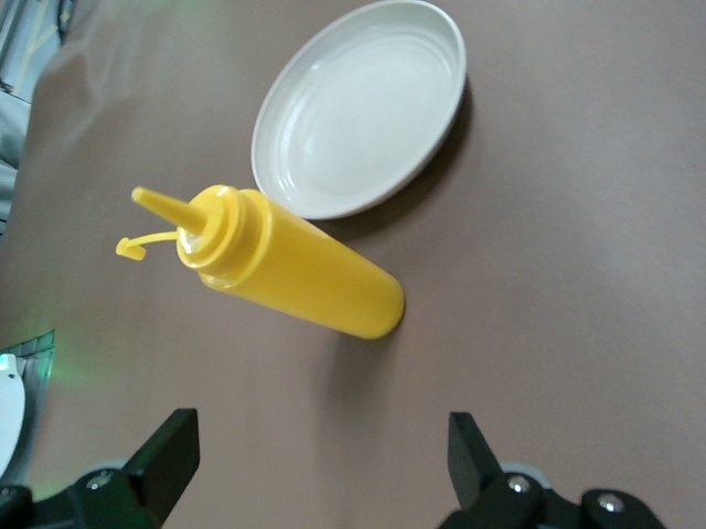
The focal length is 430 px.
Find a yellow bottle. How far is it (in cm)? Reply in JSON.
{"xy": [293, 270], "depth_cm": 19.7}
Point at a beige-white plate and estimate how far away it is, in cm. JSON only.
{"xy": [360, 106], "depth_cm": 36.1}
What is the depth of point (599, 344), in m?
0.22
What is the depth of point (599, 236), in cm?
23.7
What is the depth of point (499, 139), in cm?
28.7
